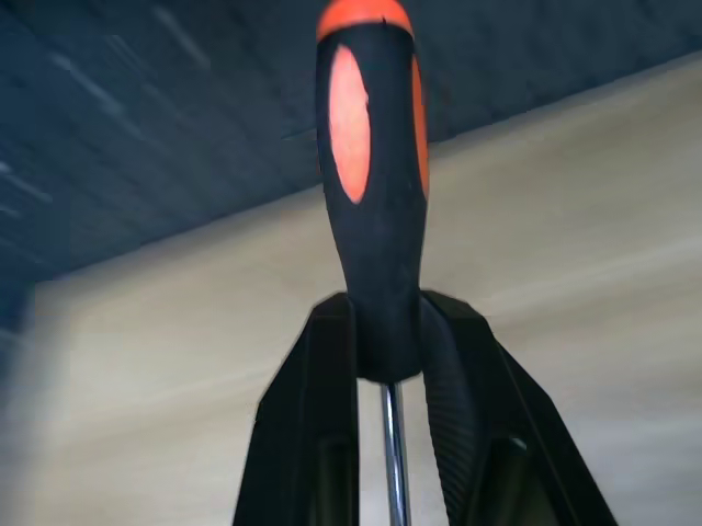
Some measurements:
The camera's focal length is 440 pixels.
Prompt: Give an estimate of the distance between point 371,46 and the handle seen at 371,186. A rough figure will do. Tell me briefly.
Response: Just about 26mm.

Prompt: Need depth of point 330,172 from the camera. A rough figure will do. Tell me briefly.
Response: 87mm.

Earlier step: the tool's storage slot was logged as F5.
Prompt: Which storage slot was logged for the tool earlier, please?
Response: Slot F5.

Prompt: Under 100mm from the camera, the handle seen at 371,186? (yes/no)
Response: yes

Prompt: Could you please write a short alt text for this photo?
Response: A black and orange screwdriver is held between two dark gripper fingers above a blurred pale surface.

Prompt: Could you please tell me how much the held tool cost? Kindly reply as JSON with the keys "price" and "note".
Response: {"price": null, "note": "Sorry, the price can't be determined from the photo."}

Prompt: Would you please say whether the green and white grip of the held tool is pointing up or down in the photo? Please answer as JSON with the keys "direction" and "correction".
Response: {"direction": "up", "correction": "The grip is actually black and orange, not green and white."}

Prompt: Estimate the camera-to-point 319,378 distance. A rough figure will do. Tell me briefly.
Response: The camera is 67mm from point 319,378.

